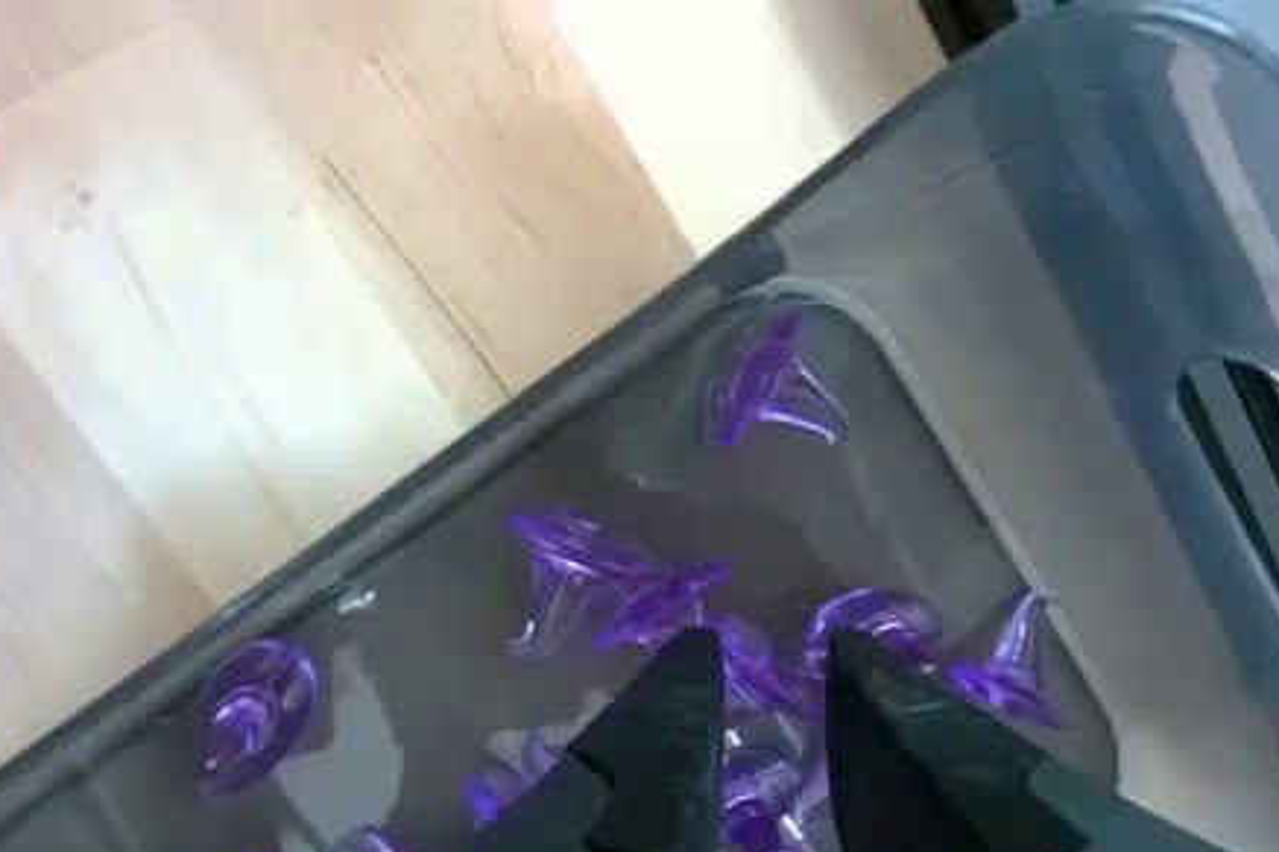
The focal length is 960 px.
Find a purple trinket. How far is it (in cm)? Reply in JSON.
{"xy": [261, 686], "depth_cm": 13.7}
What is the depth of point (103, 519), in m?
0.13
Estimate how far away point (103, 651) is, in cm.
13.3
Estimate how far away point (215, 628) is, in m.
0.14
